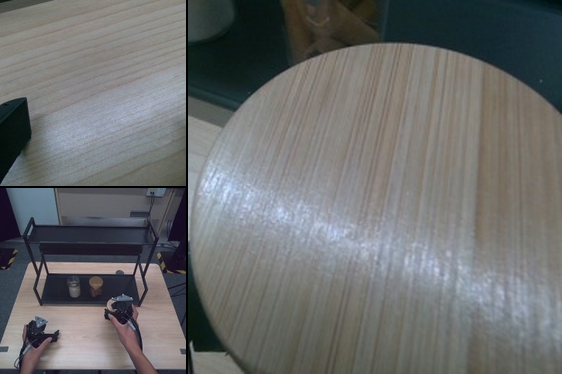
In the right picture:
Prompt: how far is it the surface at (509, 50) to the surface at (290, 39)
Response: 15.4 centimetres

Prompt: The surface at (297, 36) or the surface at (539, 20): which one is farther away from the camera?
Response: the surface at (539, 20)

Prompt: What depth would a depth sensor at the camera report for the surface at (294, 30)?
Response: 18.7 centimetres

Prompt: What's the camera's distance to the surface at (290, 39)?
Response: 19.7 centimetres

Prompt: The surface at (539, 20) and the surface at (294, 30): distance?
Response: 18.9 centimetres

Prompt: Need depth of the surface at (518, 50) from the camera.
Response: 24.7 centimetres

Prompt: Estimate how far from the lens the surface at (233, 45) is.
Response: 22.7 centimetres

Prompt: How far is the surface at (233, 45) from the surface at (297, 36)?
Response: 6.6 centimetres

